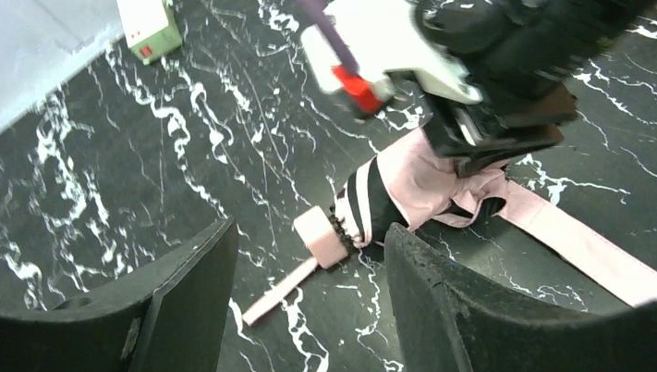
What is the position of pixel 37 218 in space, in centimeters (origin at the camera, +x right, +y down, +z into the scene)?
(-32.8, 3.7, 43.5)

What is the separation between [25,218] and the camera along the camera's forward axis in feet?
1.44

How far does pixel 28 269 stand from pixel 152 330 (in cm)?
44.4

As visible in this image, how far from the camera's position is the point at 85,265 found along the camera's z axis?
392 millimetres

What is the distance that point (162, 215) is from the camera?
15.47 inches

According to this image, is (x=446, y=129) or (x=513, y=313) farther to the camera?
(x=446, y=129)

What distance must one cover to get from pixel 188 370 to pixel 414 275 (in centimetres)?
6.1

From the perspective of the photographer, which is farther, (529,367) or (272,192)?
(272,192)

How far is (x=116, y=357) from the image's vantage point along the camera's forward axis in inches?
2.38

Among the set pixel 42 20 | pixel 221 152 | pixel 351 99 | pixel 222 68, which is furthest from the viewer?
pixel 42 20

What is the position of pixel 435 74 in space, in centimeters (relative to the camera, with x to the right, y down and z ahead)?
(4.9, -5.1, 18.3)

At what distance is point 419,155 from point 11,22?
1.704 feet

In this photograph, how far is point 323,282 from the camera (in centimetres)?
32.5

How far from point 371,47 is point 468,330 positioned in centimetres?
13.0

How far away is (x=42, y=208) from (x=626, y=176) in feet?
1.85

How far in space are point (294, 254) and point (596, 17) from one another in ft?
0.85

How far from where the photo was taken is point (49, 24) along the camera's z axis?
1.618 ft

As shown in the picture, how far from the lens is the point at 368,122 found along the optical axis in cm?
37.5

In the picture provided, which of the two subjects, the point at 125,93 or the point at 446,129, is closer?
the point at 446,129

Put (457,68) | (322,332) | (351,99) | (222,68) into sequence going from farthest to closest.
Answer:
(222,68) > (322,332) > (457,68) > (351,99)

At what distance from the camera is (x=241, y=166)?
1.288 ft

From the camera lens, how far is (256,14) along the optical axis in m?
0.48

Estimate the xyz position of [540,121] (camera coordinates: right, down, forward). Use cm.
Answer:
(11.1, -3.4, 21.1)
